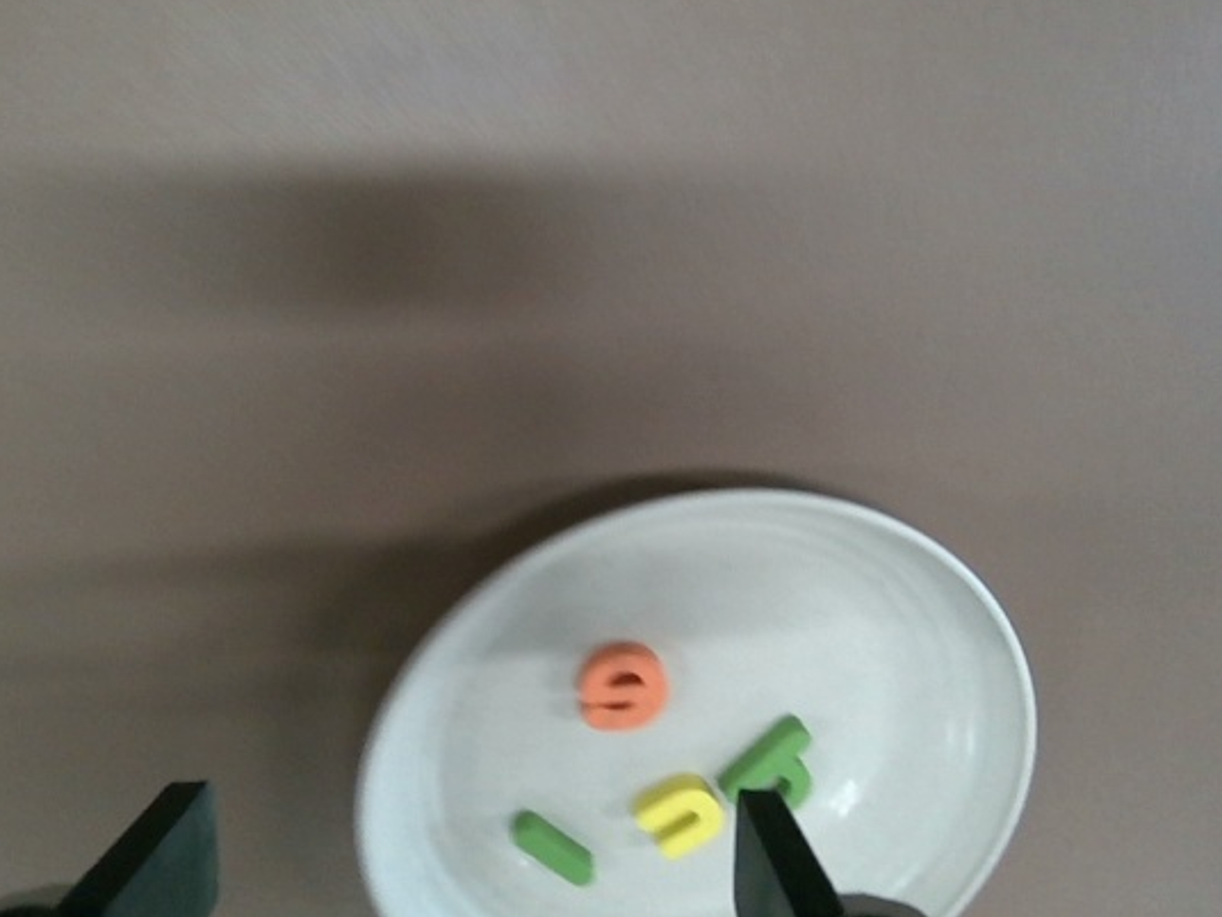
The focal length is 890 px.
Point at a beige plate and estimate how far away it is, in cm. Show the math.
Pixel: (901, 596)
Edges: (370, 891), (1008, 621)
Apparent size = sqrt((1008 - 370)^2 + (891 - 621)^2) = 693 px
Real size ≈ 19.3 cm
Distance = focal length * real size / apparent size = 890 * 19.3 / 693 = 24.8 cm
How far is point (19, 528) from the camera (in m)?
0.230
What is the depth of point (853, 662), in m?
0.265
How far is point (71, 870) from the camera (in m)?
0.269
